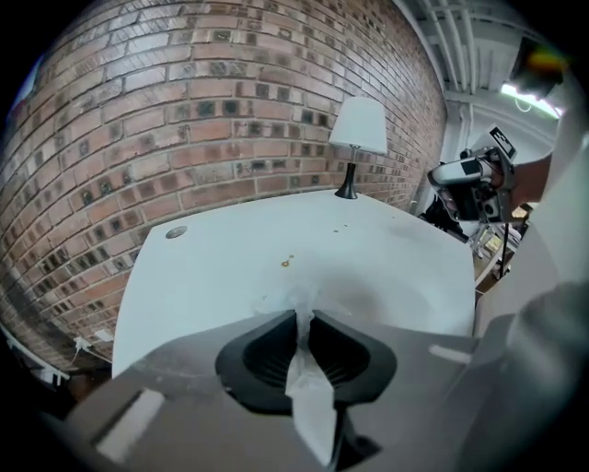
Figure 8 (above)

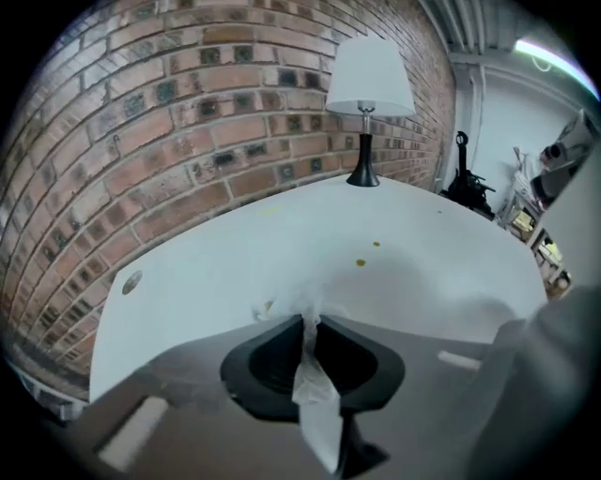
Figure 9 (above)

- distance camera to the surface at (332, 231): 21.1 cm
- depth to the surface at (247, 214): 28.7 cm
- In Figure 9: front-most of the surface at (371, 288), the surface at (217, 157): the surface at (371, 288)
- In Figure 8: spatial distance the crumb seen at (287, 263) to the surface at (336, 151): 56.9 cm
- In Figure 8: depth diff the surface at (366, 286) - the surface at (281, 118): -17.5 cm
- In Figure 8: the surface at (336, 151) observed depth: 54.5 cm
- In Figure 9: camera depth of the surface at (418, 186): 101.1 cm
